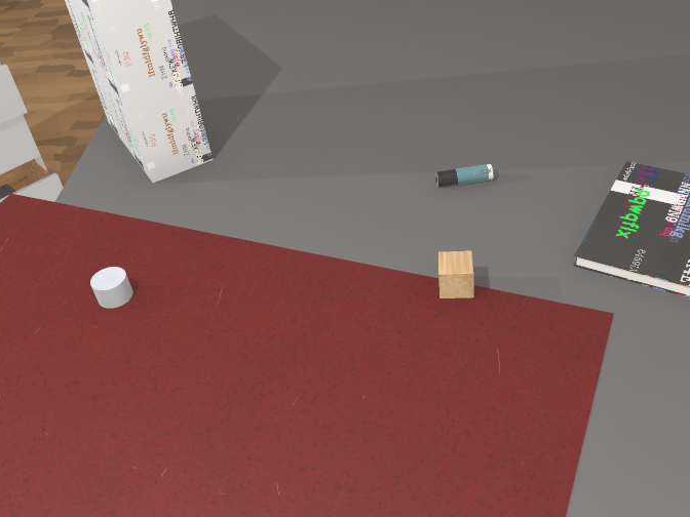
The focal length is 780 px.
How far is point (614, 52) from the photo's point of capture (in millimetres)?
856

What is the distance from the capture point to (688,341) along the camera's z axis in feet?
1.744

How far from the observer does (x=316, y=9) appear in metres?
1.033

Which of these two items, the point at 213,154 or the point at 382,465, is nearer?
the point at 382,465

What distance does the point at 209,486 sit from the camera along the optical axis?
0.487m

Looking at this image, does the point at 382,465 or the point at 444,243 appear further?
the point at 444,243

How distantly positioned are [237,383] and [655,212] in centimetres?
35.8

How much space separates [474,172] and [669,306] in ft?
0.691

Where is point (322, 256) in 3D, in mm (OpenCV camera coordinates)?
(-18, -1, 644)

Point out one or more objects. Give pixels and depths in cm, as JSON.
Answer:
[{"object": "battery", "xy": [464, 175], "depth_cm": 69.0}, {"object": "cap", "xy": [111, 287], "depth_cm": 61.3}, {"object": "block", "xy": [456, 274], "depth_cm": 57.2}]

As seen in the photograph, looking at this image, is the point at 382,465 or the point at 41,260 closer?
the point at 382,465

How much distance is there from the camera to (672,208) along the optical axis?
2.047 feet

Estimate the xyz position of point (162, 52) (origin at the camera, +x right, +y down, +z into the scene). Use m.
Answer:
(-0.161, -0.182, 0.692)

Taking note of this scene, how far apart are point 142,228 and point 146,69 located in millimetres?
141

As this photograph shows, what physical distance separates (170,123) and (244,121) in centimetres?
11.3

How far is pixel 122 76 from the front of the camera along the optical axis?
0.685 metres

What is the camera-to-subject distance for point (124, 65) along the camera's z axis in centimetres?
68.1

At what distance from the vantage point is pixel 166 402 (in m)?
0.543
